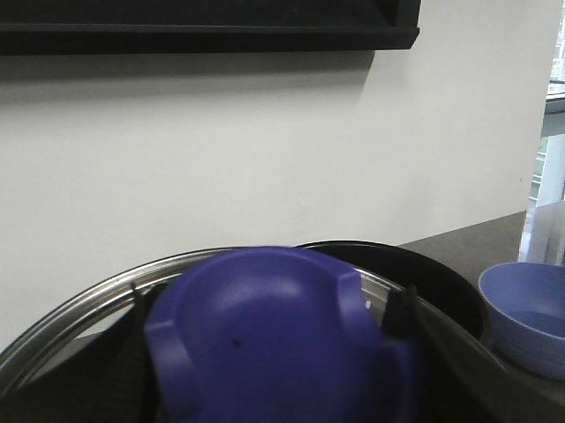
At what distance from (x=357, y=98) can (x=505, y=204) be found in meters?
0.383

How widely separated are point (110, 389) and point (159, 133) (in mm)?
423

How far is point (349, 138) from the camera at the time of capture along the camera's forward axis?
57.6 centimetres

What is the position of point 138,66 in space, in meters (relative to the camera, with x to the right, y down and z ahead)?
(-0.145, -0.128, 0.440)

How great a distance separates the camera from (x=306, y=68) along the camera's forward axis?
52.0 cm

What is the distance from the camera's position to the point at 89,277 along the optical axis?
480mm

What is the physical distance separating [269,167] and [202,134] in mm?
95

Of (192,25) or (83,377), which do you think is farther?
(192,25)

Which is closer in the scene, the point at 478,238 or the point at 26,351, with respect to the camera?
the point at 26,351

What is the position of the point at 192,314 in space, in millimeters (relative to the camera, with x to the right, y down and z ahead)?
(-19, 25, 92)

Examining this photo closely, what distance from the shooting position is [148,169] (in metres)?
0.473

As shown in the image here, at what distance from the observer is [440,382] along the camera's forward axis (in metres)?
0.078

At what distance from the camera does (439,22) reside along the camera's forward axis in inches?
23.15

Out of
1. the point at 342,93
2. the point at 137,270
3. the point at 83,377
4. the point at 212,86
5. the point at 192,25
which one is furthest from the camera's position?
the point at 342,93

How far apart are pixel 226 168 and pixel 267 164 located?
5.3 cm

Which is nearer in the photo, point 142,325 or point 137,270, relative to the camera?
point 142,325

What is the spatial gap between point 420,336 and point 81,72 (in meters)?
0.424

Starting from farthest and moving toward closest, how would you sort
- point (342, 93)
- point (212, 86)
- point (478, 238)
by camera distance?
point (478, 238)
point (342, 93)
point (212, 86)

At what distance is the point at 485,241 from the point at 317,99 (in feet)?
1.207

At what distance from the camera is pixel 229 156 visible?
50.8cm

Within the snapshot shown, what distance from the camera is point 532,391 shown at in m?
0.069

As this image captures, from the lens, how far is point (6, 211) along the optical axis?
42.5 cm

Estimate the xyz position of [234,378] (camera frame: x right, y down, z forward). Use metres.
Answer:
(-0.010, 0.037, 0.089)
